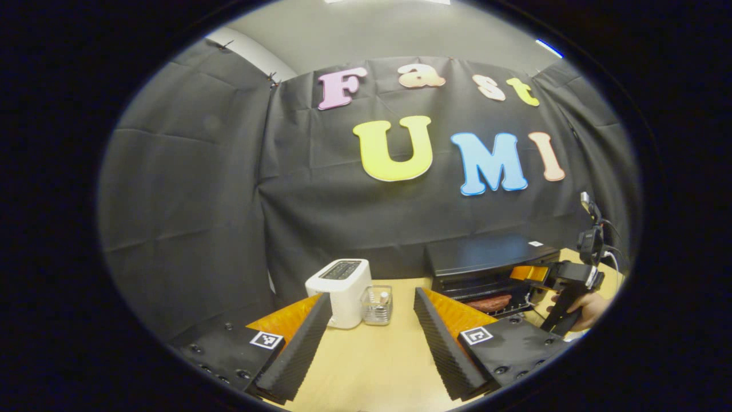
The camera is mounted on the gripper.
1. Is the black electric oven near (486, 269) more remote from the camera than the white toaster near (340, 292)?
no
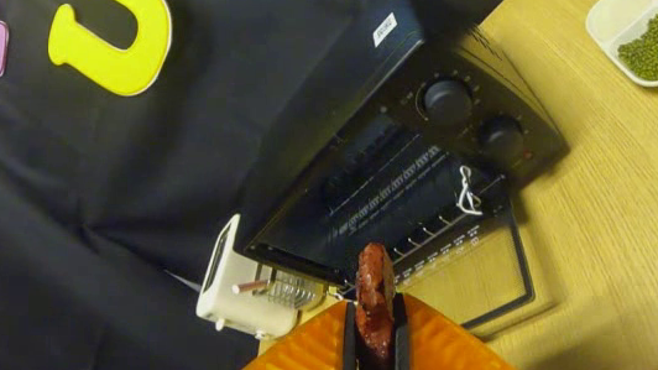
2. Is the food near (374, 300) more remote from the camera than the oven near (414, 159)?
no
